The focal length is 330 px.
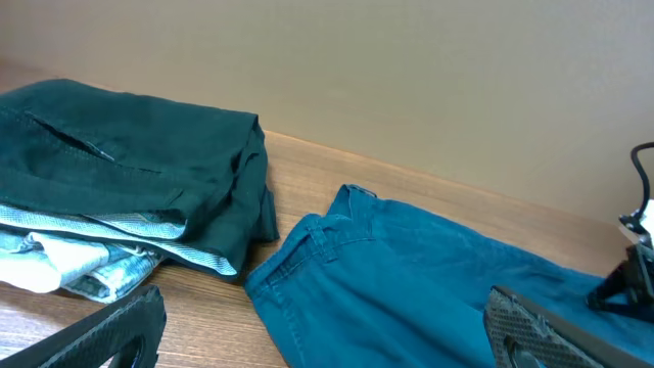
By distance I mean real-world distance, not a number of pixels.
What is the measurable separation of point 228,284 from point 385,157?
422mm

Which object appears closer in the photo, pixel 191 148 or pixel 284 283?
pixel 284 283

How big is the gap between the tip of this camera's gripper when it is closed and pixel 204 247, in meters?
0.18

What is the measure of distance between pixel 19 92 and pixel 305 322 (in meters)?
0.34

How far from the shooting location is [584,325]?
1.319ft

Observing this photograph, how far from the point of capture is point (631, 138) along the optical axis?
0.60 metres

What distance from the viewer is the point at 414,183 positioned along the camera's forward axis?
601mm

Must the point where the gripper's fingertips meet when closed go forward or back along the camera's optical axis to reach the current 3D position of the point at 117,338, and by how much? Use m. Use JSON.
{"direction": "back", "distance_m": 0.021}

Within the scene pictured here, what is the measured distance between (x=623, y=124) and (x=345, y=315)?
24.97 inches

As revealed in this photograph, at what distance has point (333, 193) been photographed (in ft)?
1.60

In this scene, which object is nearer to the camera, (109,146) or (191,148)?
(109,146)

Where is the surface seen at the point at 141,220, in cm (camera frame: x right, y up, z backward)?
(-13.6, -2.6, -24.2)

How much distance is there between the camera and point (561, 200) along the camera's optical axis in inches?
26.79

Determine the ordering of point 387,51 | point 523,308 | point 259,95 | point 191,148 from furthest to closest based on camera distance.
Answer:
point 259,95, point 387,51, point 191,148, point 523,308

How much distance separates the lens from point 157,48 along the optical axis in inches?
21.41

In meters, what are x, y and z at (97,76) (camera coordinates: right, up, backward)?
(-0.400, 0.189, -0.571)

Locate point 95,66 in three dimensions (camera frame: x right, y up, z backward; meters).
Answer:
(-0.398, 0.202, -0.563)

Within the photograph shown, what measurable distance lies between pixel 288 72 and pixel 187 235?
386 millimetres

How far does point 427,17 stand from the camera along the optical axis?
50.9cm

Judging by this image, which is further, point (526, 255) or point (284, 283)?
point (526, 255)

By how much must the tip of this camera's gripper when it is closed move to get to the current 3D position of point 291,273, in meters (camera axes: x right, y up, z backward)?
(-0.035, -0.054, -0.234)

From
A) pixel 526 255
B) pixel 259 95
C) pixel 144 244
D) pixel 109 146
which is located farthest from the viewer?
pixel 259 95

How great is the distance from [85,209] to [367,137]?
1.534 ft

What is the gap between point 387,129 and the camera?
0.61 meters

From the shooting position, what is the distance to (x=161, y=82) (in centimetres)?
57.4

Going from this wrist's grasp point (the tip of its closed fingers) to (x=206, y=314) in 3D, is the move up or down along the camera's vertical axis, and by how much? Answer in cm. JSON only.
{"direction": "down", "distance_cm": 7.1}

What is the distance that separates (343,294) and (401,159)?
0.38 meters
